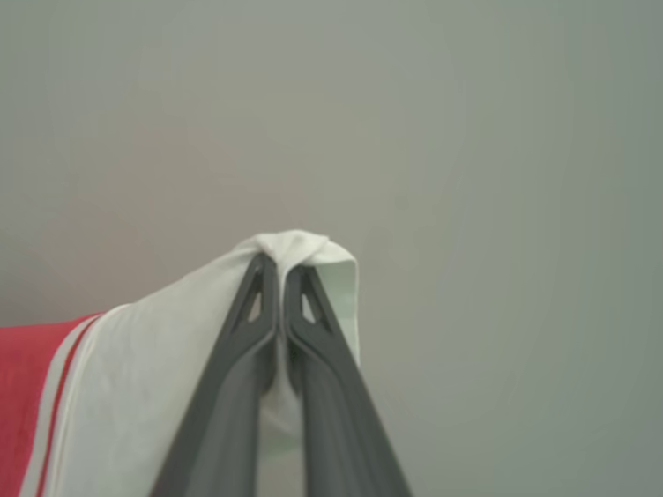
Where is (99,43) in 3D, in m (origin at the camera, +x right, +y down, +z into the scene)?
(-0.169, -0.150, 0.287)

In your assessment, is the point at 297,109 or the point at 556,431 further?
the point at 556,431

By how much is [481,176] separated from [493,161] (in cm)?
1.1

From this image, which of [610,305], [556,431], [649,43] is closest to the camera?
[649,43]

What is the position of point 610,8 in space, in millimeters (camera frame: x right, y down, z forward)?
(162, -140, 266)

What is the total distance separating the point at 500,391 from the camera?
33.9 cm

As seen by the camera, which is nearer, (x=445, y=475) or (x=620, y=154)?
(x=620, y=154)

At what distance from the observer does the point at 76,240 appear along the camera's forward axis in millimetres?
341

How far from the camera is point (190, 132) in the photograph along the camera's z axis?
0.300 meters

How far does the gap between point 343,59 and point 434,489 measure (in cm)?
33.8

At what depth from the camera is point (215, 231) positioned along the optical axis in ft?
1.049

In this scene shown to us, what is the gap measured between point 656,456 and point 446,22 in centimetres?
33.8

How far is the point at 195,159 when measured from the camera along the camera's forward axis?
305mm

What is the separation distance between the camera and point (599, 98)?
0.909 feet

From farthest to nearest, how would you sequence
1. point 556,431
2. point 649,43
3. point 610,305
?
point 556,431 > point 610,305 > point 649,43

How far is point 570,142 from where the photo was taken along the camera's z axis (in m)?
0.282

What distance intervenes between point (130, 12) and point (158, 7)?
2.1cm

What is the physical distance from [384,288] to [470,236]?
67 mm

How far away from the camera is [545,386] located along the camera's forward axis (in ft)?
1.095

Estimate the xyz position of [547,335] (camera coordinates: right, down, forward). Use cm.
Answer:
(14.4, 5.8, 31.9)

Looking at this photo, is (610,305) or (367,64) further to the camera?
(610,305)

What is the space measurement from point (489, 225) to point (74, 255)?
0.325 metres

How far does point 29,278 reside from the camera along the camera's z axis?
0.355m
